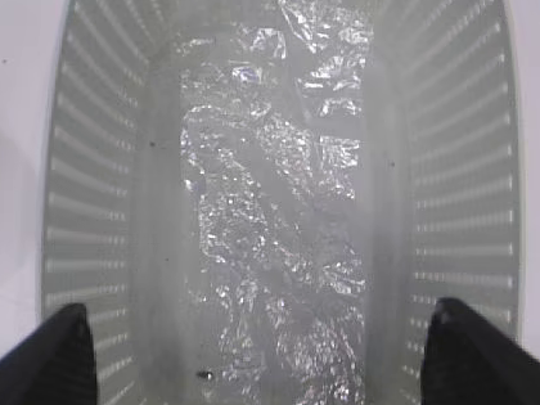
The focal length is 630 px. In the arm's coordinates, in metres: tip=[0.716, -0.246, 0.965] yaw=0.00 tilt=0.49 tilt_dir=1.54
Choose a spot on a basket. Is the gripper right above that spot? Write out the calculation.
Basket: pixel (93, 223)
Where the gripper would land: (245, 264)
Gap right in the picture ≈ -0.061 m
Gap up in the picture ≈ 0.020 m
Picture right, in the arm's axes = (cos(yaw), sin(yaw)) = (cos(0.00), sin(0.00)) = (1.000, 0.000)
Picture up, in the arm's axes = (-sin(yaw), cos(yaw)) = (0.000, 1.000)
Move = gap right × picture right + gap up × picture up = -0.061 × (1.000, 0.000) + 0.020 × (0.000, 1.000) = (-0.061, 0.020) m
Goal = tip + move = (0.716, -0.246) + (-0.061, 0.020) = (0.655, -0.226) m
Distance to move = √((-0.061)² + 0.020²) = 0.064 m
Lined up (within 0.02 m)? 0.064 ≥ 0.02, so no
